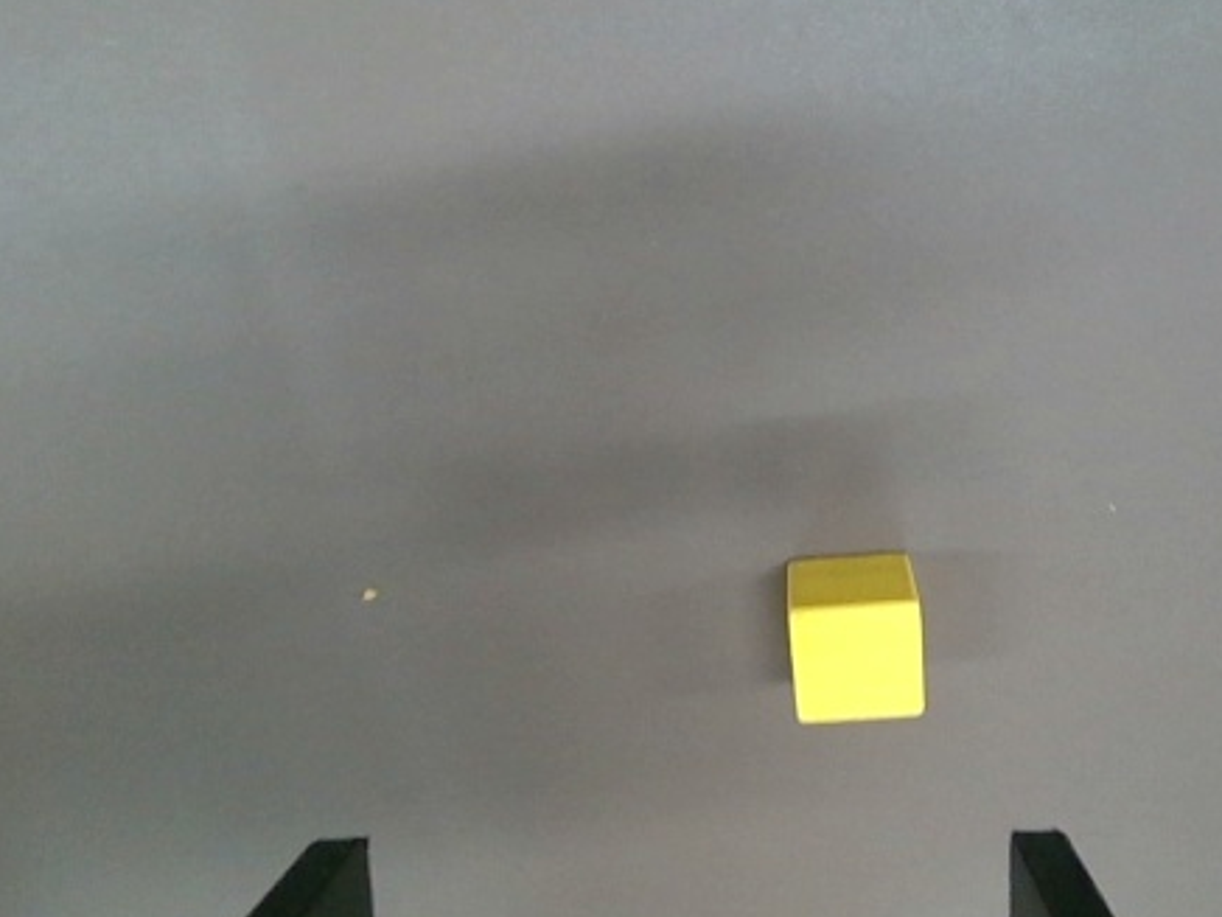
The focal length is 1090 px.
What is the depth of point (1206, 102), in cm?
38.8
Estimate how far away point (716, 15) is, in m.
0.38
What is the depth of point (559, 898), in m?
0.51
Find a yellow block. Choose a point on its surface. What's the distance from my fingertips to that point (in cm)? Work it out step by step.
Where the fingertips would meet: at (692, 853), depth ≈ 16.4 cm
Yellow block: at (856, 637), depth ≈ 41.1 cm
Forward = object depth - fingertip depth = 41.1 - 16.4 = 24.7 cm
Right of the fingertips ≈ 4.6 cm
Down from the fingertips ≈ 0.8 cm
Distance = sqrt(forward^2 + right^2 + down^2) = sqrt(24.7^2 + 4.6^2 + 0.8^2) = 25.1 cm
